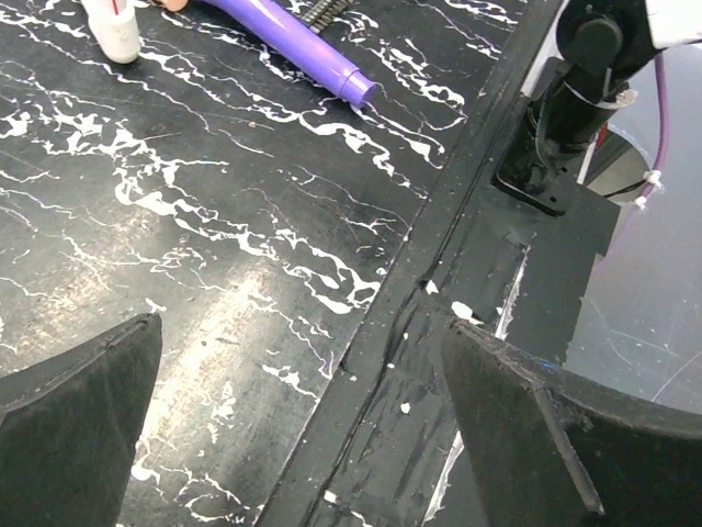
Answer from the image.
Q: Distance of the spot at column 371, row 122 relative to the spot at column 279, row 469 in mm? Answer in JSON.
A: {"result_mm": 305}
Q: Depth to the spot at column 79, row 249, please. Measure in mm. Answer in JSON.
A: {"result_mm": 325}
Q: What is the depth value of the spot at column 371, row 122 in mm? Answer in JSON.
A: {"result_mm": 442}
